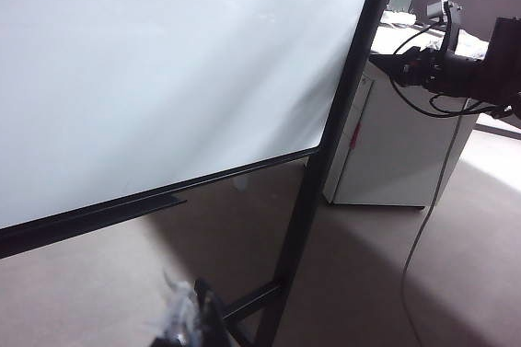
Which way should the end effector shift to line up with the whiteboard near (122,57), left or right?

left

Tell me the along-axis distance from the gripper's tips to the whiteboard. Answer in centimetres. Number only.

34

